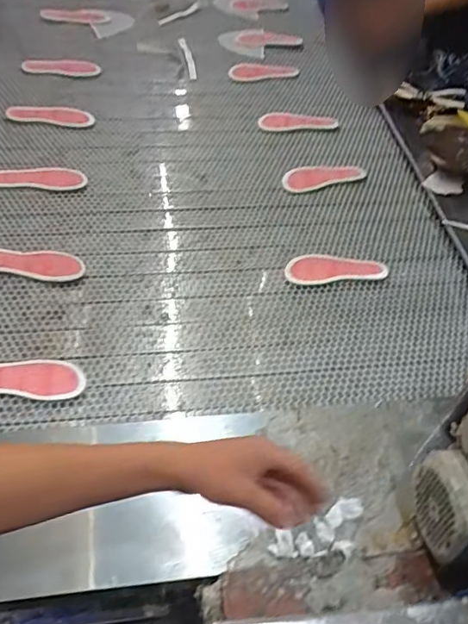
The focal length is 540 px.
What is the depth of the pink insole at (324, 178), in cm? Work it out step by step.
Edges: (282, 185), (365, 171)
Physical span ~ 20.0 cm
Span in pixels = sqrt((365 - 282)**2 + (185 - 171)**2) = 84 px
Distance from the camera = focal length * physical span / span in pixels = 540 * 20.0 / 84 = 128.6 cm
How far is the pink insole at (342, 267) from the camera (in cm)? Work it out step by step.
Edges: (284, 270), (388, 269)
Physical span ~ 21.9 cm
Span in pixels = sqrt((388 - 284)**2 + (270 - 269)**2) = 104 px
Distance from the camera = focal length * physical span / span in pixels = 540 * 21.9 / 104 = 113.7 cm
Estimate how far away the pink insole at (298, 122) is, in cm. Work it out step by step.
Edges: (257, 122), (338, 122)
Physical span ~ 20.8 cm
Span in pixels = 338 - 257 = 81 px
Distance from the camera = focal length * physical span / span in pixels = 540 * 20.8 / 81 = 138.7 cm
